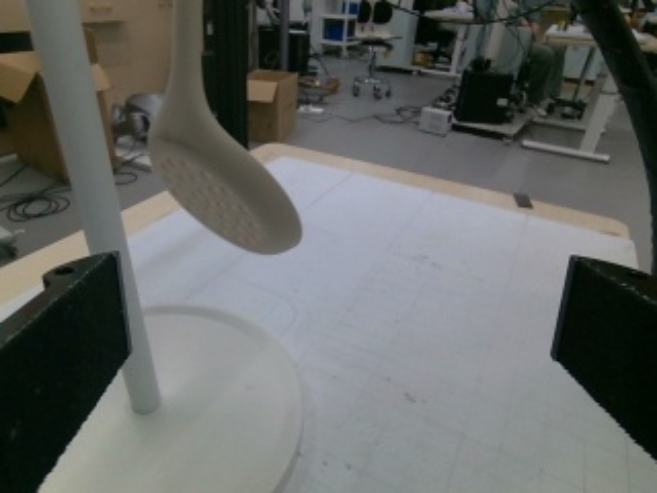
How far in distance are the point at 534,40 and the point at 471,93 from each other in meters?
0.719

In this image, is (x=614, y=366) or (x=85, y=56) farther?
(x=85, y=56)

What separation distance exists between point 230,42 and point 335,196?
3.495 feet

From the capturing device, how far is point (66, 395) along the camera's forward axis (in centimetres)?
7.0

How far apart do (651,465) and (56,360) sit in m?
0.359

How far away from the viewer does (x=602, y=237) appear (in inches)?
22.62

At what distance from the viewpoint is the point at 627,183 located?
8.425ft

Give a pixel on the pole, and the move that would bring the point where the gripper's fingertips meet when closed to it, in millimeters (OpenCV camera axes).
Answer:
(91,206), offset (-112, -26, 87)

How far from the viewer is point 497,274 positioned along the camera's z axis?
48.1 centimetres

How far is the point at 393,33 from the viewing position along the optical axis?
4333 millimetres

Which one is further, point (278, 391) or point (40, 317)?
point (278, 391)

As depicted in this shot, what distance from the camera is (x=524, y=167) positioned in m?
2.675

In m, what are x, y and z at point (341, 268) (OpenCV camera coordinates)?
(0.013, 0.022, 0.466)

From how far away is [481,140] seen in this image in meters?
3.071

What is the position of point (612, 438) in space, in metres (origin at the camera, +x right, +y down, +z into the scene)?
(0.189, 0.129, 0.311)

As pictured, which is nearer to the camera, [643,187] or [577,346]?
[577,346]

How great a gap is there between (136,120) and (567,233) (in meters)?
2.424

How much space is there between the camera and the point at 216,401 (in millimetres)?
295
